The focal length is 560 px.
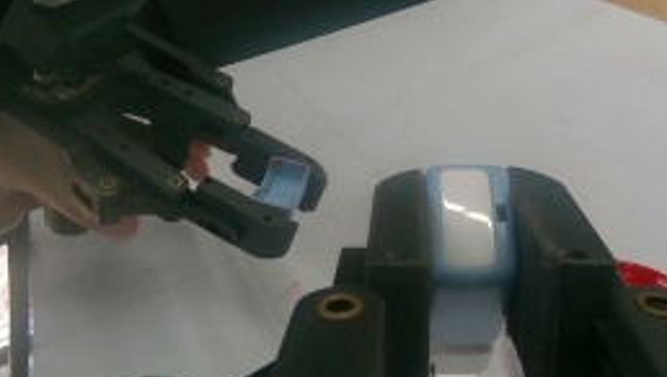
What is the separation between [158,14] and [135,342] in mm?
945

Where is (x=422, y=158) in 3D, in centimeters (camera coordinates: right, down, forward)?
(5.7, -1.9, 35.2)

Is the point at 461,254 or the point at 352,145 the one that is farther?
the point at 352,145

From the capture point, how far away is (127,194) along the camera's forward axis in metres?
0.215

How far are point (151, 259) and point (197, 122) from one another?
0.111m

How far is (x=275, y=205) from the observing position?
0.726 feet

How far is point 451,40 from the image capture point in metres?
0.480

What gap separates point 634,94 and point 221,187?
295 mm

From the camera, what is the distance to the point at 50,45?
200 mm

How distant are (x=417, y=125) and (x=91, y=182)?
0.231 meters

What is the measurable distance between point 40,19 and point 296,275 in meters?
0.159

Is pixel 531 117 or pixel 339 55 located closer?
pixel 531 117

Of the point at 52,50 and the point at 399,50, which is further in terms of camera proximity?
the point at 399,50

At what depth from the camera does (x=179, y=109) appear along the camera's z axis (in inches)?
9.74

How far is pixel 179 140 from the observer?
0.863ft

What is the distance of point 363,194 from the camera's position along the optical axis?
13.18 inches

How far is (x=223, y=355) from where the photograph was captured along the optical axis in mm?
264

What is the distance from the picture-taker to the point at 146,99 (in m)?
0.249

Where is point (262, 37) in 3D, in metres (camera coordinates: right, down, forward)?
(-0.140, -0.309, 1.175)

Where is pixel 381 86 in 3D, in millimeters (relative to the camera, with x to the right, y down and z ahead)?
(38, -80, 438)

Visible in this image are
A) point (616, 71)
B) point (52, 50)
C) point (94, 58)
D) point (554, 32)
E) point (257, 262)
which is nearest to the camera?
point (52, 50)

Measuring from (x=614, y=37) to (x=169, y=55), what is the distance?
0.355 meters

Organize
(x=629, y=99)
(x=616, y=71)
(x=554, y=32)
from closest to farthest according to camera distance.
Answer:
(x=629, y=99) → (x=616, y=71) → (x=554, y=32)
